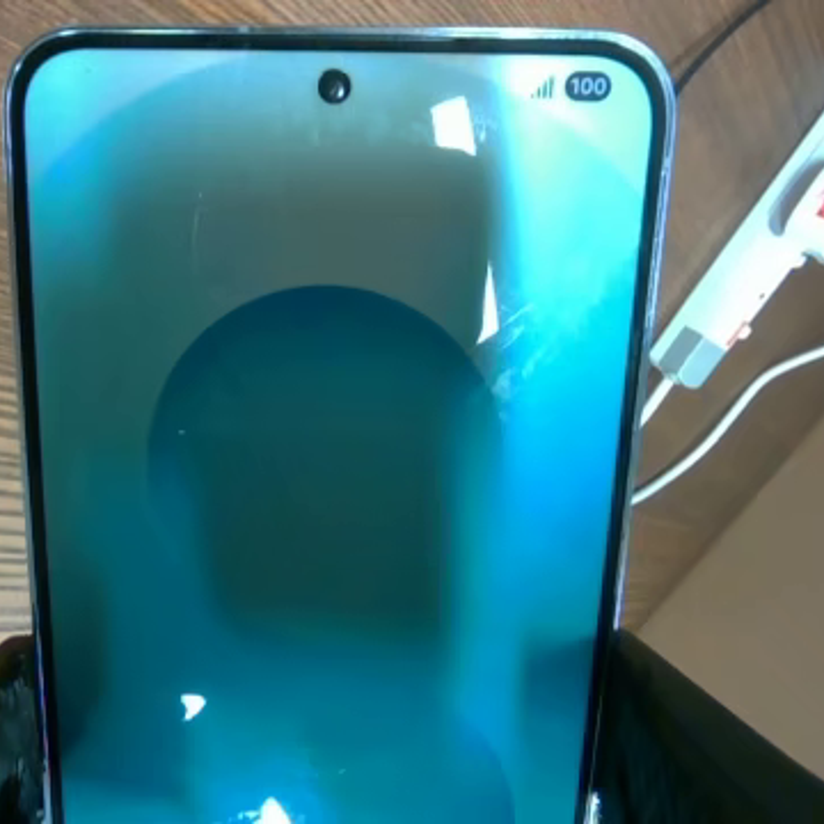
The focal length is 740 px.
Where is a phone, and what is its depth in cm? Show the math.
Pixel: (342, 214)
Opposite edges: (24, 426), (632, 426)
Size in the image = 632 - 24 = 608 px
True size: about 6.7 cm
Depth = focal length * true size / size in the image = 740 * 6.7 / 608 = 8.2 cm
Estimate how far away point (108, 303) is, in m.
0.079
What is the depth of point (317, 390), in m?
0.081
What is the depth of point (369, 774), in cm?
9.0
